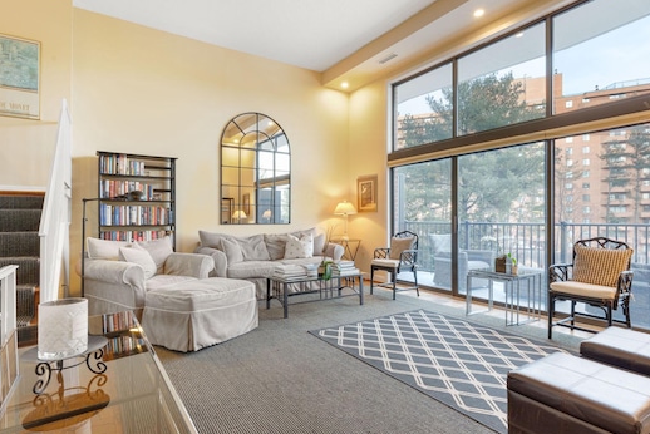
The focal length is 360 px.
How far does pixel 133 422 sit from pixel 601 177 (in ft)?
14.1

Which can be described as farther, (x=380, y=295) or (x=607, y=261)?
(x=380, y=295)

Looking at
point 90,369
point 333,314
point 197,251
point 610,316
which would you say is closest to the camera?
point 90,369

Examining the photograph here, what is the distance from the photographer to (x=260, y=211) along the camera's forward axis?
5932mm

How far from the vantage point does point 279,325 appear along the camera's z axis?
371 centimetres

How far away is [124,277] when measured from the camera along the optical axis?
10.6 feet

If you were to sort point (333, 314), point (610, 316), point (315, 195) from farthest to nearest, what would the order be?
1. point (315, 195)
2. point (333, 314)
3. point (610, 316)

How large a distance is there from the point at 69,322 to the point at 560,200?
4.41 meters

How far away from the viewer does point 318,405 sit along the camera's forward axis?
6.93 feet

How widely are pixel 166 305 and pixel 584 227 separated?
4.15 metres

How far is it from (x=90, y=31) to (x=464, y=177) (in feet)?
17.1

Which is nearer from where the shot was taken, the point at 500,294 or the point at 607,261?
the point at 607,261

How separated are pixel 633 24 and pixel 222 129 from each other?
4.97 metres

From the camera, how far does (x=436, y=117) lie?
5414mm

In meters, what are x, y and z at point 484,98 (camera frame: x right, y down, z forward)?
(2.07, -1.54, 4.76)

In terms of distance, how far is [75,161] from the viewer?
443 centimetres

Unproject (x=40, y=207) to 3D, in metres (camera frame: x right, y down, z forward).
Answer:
(-2.95, -0.10, 3.70)

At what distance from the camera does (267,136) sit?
6.01 m

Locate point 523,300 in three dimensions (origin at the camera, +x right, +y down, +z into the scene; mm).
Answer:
(2334, 980, 4319)

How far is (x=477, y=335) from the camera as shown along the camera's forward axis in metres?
3.36

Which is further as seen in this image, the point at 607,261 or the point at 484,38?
the point at 484,38

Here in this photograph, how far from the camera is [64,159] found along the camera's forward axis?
11.1ft

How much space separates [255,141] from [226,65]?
1220 mm
